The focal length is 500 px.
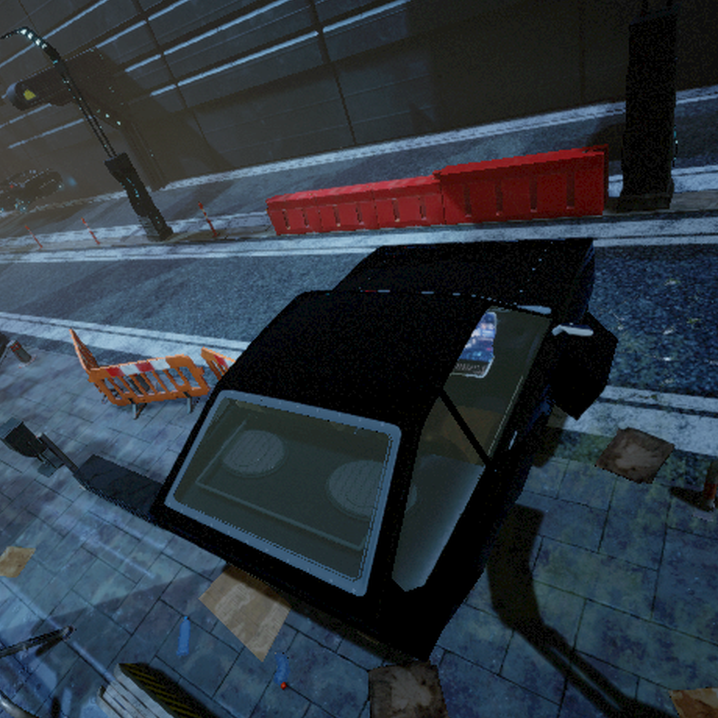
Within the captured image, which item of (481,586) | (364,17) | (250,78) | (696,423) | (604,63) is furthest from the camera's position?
(250,78)

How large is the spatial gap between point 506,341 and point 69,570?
18.7 feet

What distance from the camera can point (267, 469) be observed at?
11.2ft

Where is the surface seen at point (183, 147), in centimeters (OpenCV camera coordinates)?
(-664, -789, 1832)

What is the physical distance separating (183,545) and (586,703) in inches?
162

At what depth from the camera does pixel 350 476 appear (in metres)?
3.17

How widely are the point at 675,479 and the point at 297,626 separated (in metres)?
3.60

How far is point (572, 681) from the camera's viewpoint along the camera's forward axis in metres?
3.71

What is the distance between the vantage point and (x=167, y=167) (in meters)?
19.4

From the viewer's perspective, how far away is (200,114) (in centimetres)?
1693

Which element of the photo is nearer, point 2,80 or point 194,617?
point 194,617

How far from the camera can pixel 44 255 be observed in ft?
57.7

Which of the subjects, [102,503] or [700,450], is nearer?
[700,450]

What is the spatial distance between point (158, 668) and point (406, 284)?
4.37 meters

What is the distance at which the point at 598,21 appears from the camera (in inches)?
428

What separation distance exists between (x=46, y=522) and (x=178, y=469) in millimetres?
4648

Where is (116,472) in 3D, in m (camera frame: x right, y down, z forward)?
(-3.24, 1.51, 6.26)

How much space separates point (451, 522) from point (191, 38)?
1731cm

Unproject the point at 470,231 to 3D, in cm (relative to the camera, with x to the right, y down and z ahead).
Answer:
(191, -224, 922)

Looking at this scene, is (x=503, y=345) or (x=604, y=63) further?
(x=604, y=63)

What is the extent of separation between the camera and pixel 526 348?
3.90 metres

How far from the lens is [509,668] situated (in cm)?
385

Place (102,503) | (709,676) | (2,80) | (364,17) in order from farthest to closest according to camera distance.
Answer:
(2,80) → (364,17) → (102,503) → (709,676)
